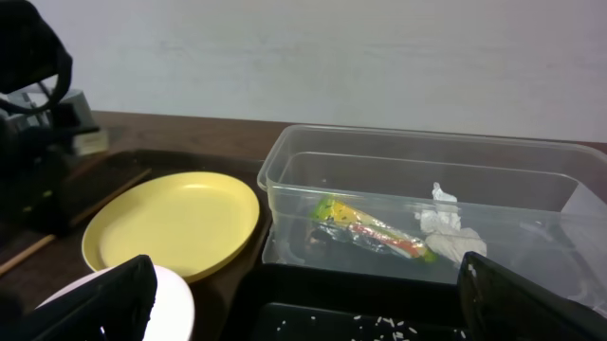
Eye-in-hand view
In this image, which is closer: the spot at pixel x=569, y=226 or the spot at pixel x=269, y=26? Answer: The spot at pixel x=569, y=226.
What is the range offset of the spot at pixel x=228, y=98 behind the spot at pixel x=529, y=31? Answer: 6.0 inches.
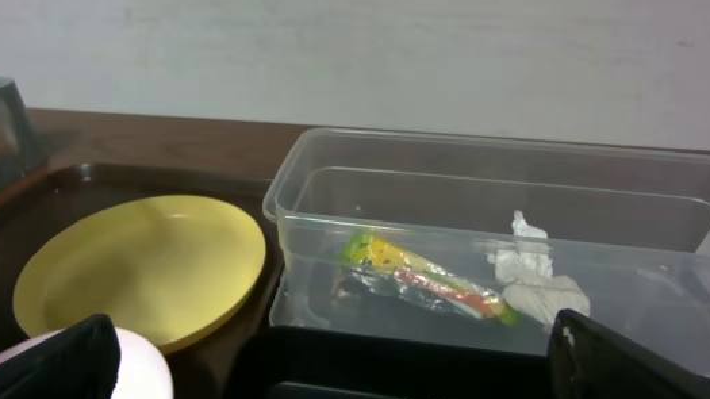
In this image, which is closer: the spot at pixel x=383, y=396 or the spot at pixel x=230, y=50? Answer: The spot at pixel x=383, y=396.
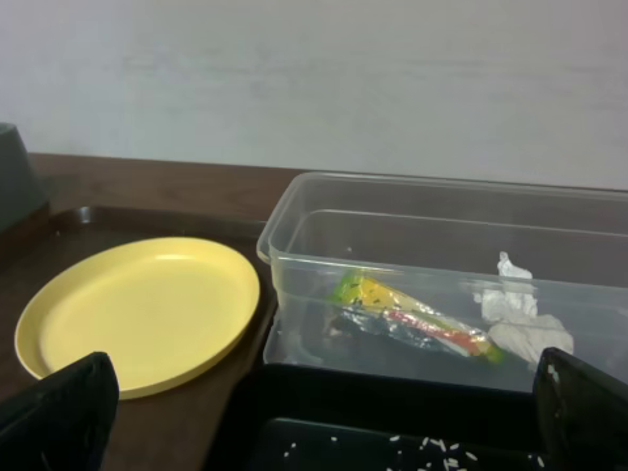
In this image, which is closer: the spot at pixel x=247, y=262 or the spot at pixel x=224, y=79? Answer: The spot at pixel x=247, y=262.
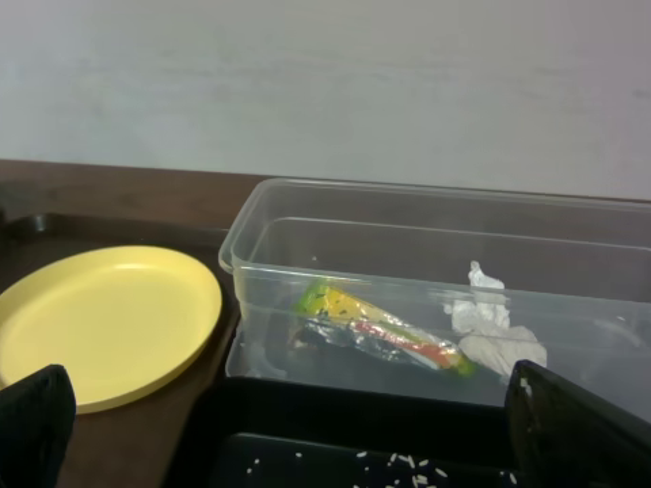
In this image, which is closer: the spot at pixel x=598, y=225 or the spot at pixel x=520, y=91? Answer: The spot at pixel x=598, y=225.
